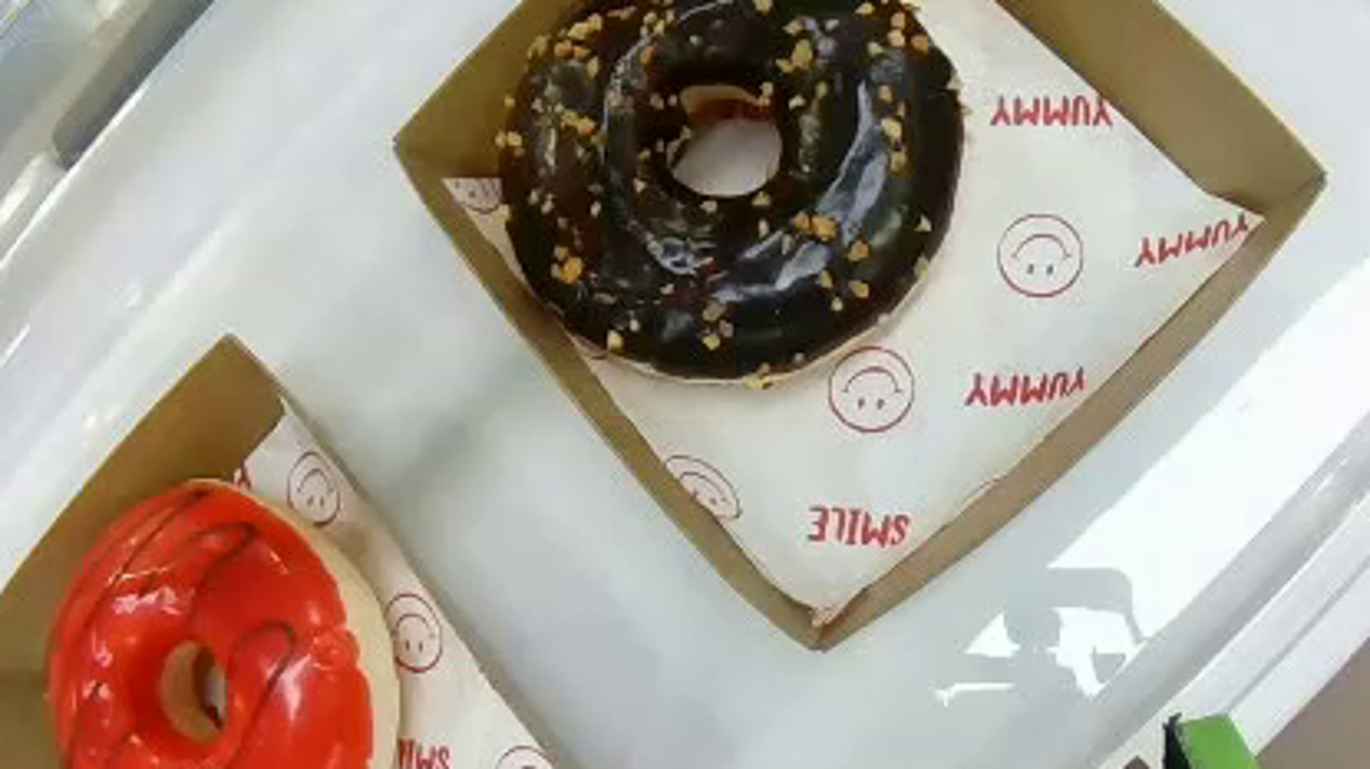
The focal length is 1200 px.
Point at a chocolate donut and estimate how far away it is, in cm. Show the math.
Pixel: (691, 282)
Edges: (526, 76), (940, 242)
Apparent span = sqrt((940 - 526)^2 + (242 - 76)^2) = 446 px
Physical span ≈ 9.0 cm
Distance from the camera = focal length * physical span / apparent span = 1200 * 9.0 / 446 = 24.2 cm
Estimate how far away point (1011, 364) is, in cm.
23.1
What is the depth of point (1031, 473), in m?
0.223
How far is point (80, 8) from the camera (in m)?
0.290
